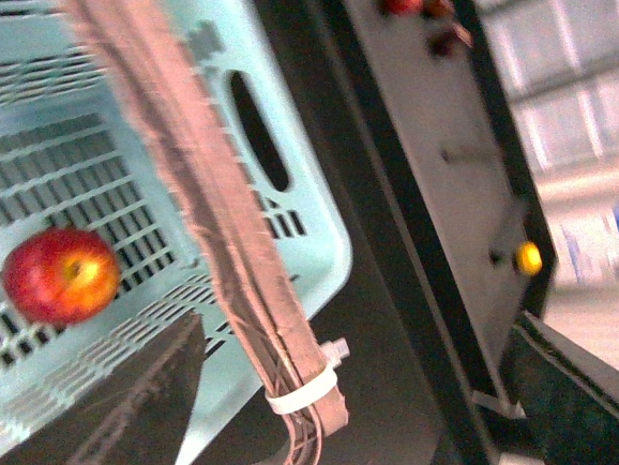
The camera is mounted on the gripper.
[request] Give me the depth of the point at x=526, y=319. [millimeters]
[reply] 96 mm
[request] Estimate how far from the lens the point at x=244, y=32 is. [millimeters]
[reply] 323 mm
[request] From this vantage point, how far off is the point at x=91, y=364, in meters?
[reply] 0.344 m
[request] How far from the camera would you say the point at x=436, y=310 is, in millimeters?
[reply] 729 mm
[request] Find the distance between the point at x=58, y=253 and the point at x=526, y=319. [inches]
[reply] 13.1 in
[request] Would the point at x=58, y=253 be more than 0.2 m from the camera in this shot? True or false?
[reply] true
